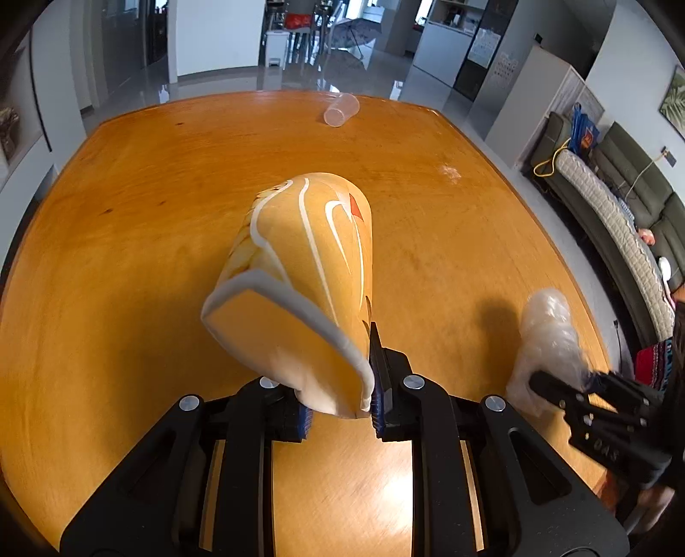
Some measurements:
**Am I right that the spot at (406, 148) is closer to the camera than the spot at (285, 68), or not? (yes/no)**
Yes

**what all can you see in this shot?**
A printed orange cup in black gripper jaws, a wooden table, a small clear cup, a second gripper with crumpled clear plastic, and a sofa.

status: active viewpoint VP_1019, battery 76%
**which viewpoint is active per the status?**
The active viewpoint is VP_1019.

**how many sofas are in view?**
Just one

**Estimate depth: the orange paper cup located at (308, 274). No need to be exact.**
68 mm

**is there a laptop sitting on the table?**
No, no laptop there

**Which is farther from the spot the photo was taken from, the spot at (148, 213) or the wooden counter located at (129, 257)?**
The spot at (148, 213)

